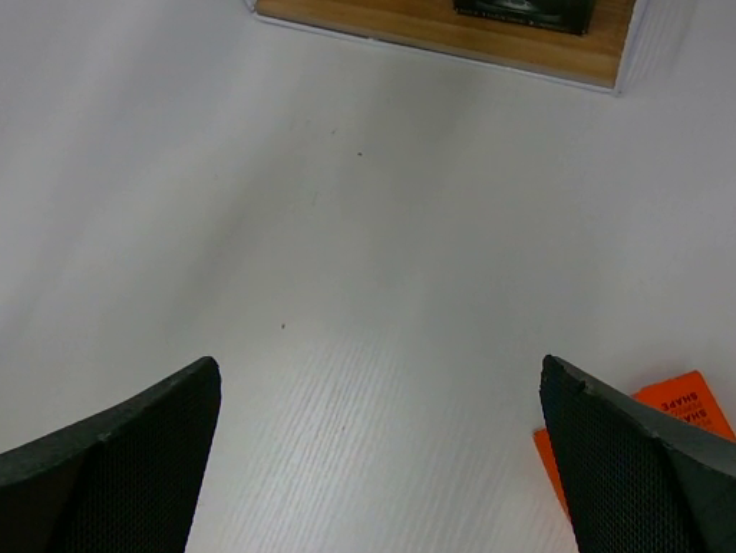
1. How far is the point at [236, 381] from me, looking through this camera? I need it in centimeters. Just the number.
39.1
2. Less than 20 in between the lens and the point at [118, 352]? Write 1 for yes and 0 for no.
1
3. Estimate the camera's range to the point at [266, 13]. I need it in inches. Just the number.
18.3
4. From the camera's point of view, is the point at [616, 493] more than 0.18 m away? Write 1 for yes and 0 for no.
0
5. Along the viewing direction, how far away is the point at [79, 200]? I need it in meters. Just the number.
0.469
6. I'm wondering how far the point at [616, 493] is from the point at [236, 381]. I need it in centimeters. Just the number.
32.4
